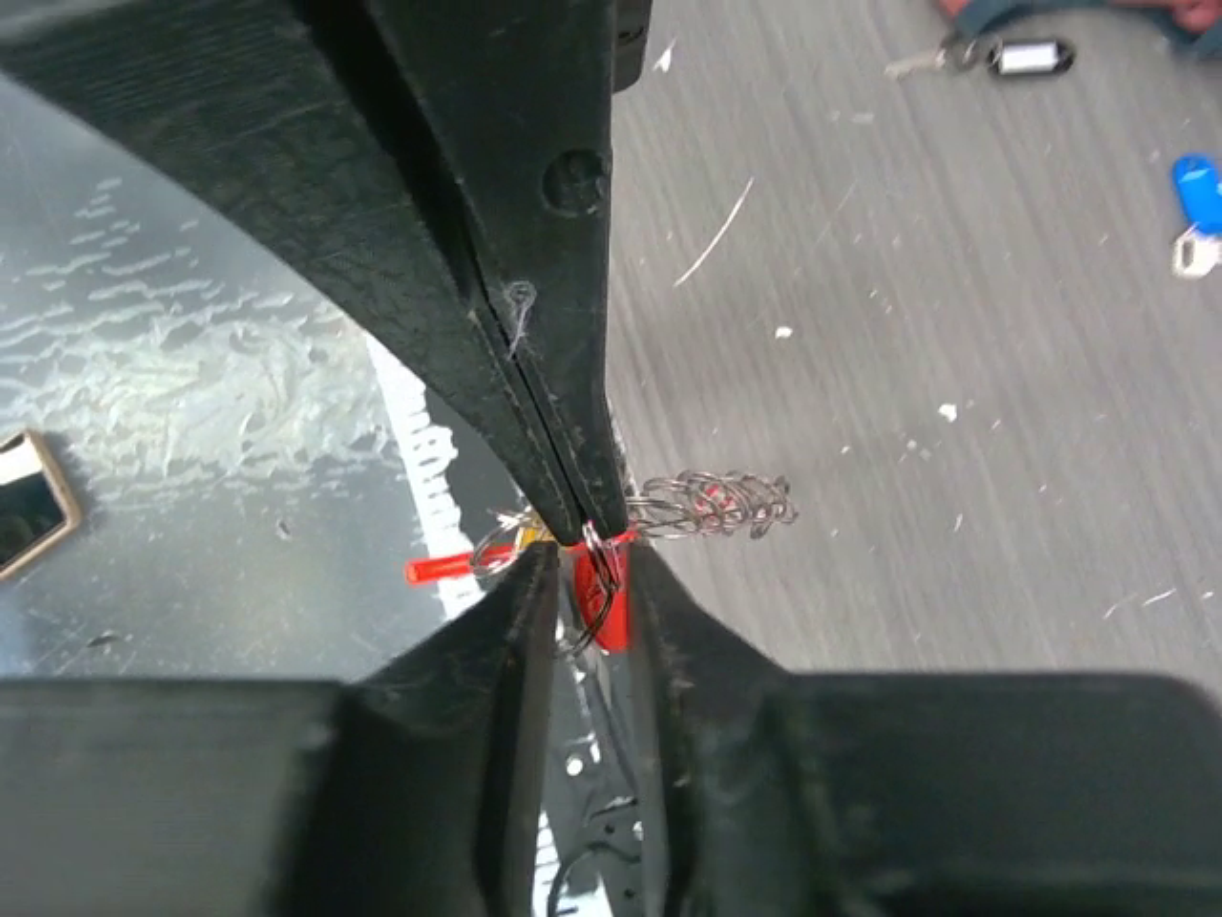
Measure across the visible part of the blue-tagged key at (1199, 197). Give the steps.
True size ≈ 4.7 cm
Edges: (1191, 154), (1207, 235)
Size in pixels = sqrt((1207 - 1191)^2 + (235 - 154)^2) = 83 px
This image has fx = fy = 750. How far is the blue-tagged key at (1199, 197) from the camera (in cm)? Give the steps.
Depth = focal length * true size / size in pixels = 750 * 4.7 / 83 = 42.5 cm
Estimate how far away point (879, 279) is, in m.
0.444
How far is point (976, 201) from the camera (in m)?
0.436
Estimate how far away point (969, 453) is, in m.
0.432
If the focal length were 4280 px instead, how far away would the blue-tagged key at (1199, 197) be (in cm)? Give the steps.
Depth = focal length * true size / size in pixels = 4280 * 4.7 / 83 = 242.4 cm
